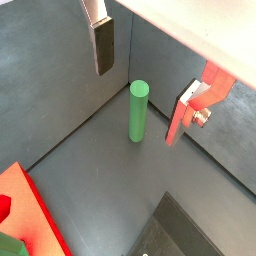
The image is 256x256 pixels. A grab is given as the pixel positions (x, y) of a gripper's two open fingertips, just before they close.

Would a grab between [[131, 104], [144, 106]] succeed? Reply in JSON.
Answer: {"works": false, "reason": "too_narrow"}

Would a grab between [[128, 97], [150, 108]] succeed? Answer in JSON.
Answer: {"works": true}

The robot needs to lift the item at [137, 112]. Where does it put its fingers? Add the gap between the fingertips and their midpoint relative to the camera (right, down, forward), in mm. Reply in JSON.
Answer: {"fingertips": [[123, 103], [152, 107]], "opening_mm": 53, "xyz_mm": [24, -32, 287]}

